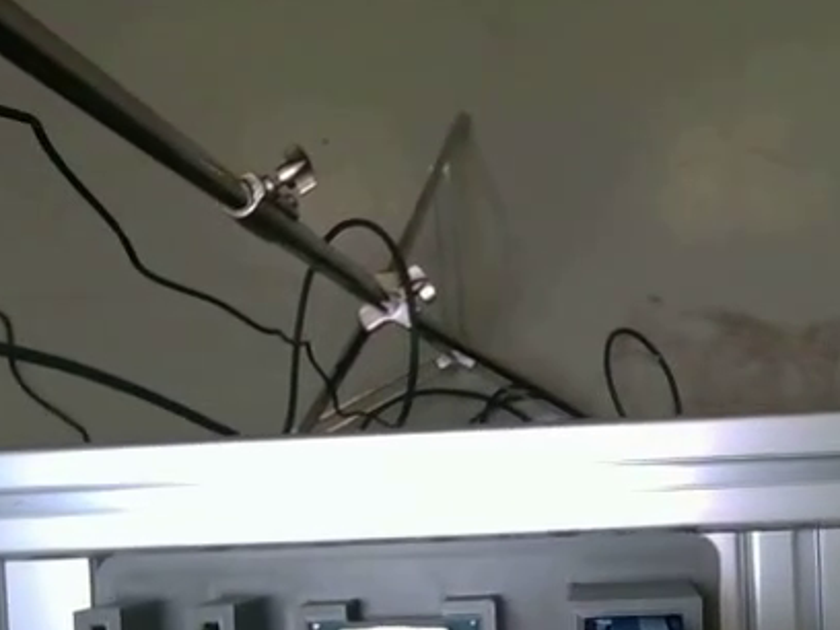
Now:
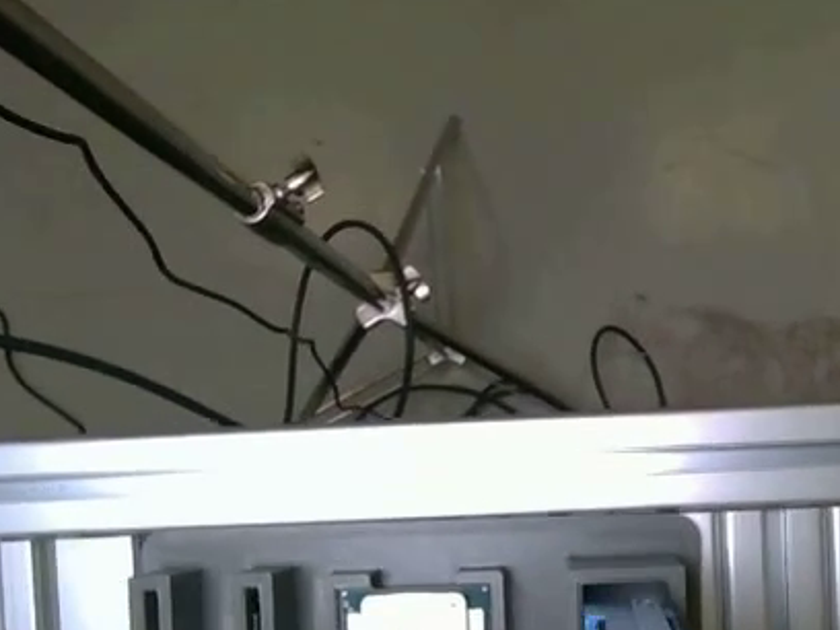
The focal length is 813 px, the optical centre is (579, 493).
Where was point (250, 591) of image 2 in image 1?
[208, 627]
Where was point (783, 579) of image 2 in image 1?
[817, 609]
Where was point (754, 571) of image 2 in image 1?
[784, 600]
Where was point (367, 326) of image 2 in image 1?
[370, 328]
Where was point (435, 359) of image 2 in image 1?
[443, 362]
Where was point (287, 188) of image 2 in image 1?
[278, 180]
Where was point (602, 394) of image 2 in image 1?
[615, 400]
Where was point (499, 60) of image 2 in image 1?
[508, 57]
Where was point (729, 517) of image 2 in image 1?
[756, 539]
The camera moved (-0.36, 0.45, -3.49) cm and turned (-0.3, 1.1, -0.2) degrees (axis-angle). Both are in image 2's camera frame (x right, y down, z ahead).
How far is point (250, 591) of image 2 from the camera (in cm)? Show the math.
Same point in image 1: (208, 627)
Lens distortion: small
Without the rotation = (208, 627) rotated by (0.3, -1.1, 0.2) degrees = (189, 622)
Parallax in x = 189 - 250 = -61 px
Pixels from centre = 189 - 579 = -390 px
Depth = (focal length × move right - pixels from centre × move ahead) / parallax = (813 × (-0.36) - (-390) × (-3.49)) / (-61) = (-292.68 - 1361.1) / (-61) = -1653.78 / (-61) = 27.1 cm
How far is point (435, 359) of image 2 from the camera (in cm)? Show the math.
Same point in image 1: (443, 362)
Lens distortion: small
Without the rotation = (443, 362) rotated by (0.3, -1.1, 0.2) degrees = (427, 357)
Parallax in x = 427 - 435 = -8 px, too small to triangulate
Estimated depth ≈ 107.3 cm
